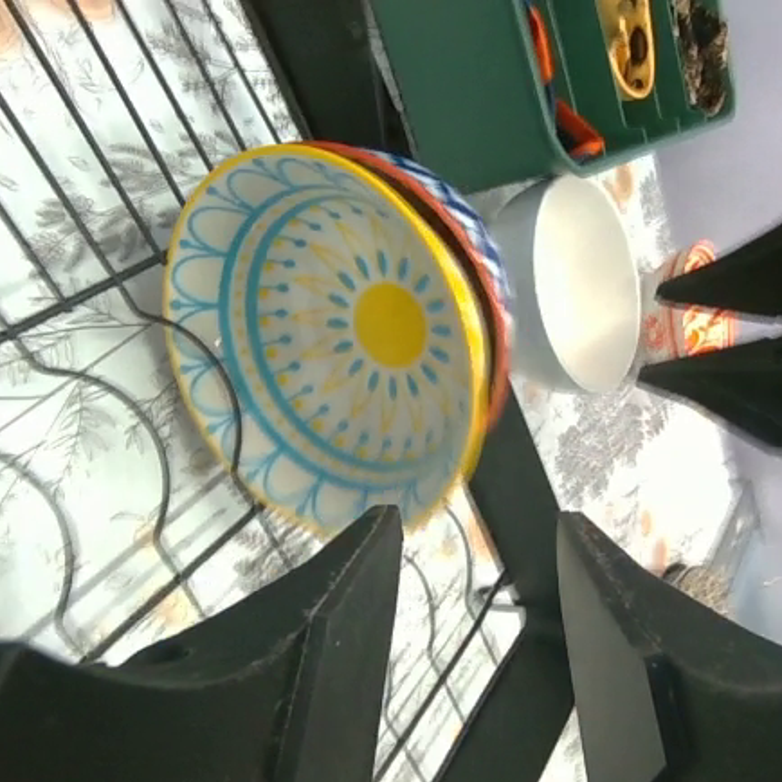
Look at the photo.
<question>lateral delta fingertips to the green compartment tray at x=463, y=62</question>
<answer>Maybe 0.9cm to the left.</answer>
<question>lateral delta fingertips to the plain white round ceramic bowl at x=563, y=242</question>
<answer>Maybe 4.8cm to the right.</answer>
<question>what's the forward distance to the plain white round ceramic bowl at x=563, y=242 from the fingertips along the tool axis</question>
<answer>About 28.2cm along the axis.</answer>
